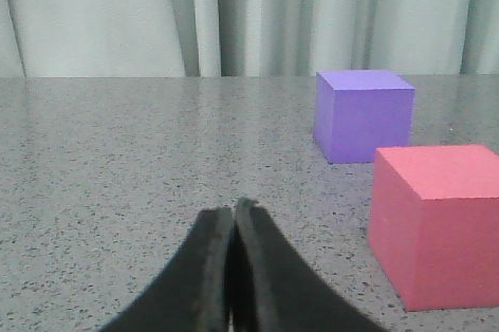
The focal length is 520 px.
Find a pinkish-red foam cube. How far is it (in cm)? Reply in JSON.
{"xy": [459, 221], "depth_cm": 23.1}
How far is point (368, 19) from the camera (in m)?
0.685
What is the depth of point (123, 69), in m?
0.651
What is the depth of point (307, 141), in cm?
44.9
